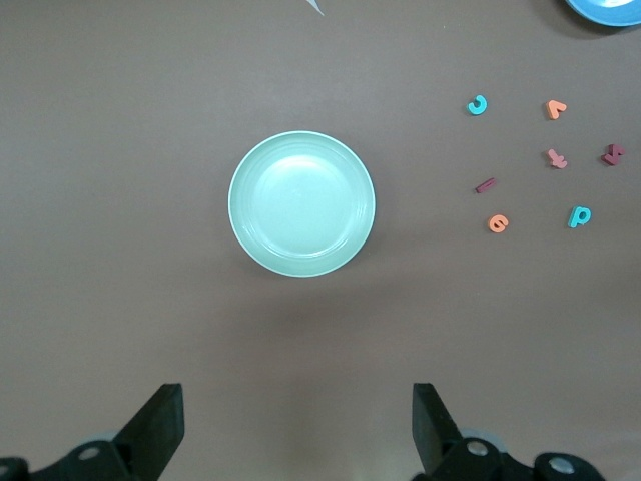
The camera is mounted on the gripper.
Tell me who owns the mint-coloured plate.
I can't tell from the photo who owns it.
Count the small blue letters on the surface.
Two
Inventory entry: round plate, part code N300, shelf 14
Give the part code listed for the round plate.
N300
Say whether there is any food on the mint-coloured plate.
No, it's empty.
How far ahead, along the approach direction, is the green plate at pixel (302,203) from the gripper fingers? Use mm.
386
